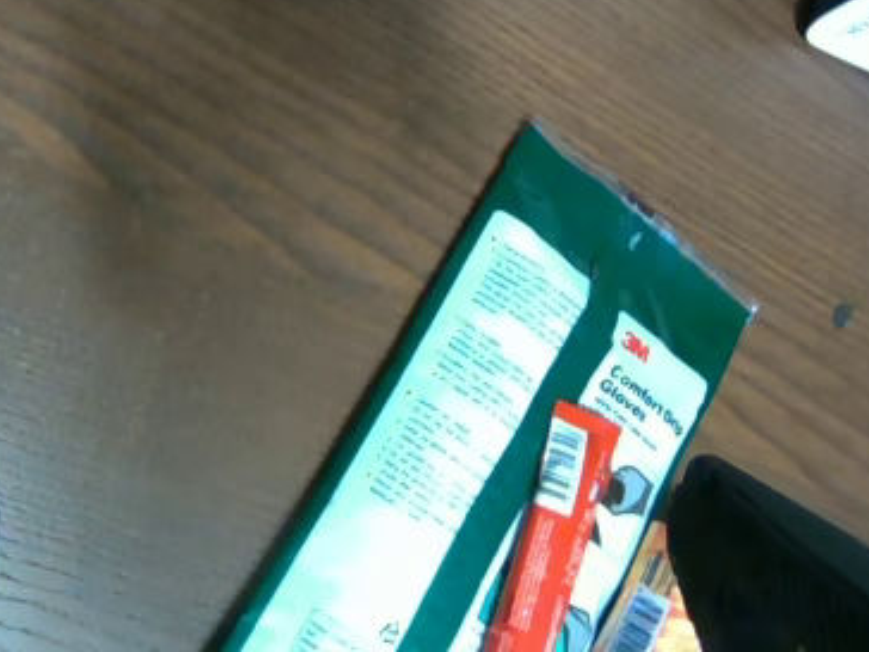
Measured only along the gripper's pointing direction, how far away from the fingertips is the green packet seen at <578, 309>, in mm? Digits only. 194
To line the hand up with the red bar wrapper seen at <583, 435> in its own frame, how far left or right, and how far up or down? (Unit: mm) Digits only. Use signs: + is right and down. [97, 135]
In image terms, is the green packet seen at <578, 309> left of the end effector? No
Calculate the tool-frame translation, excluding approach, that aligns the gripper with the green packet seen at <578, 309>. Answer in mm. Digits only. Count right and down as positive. [97, 96]
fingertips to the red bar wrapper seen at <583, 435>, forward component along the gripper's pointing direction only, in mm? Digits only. 164
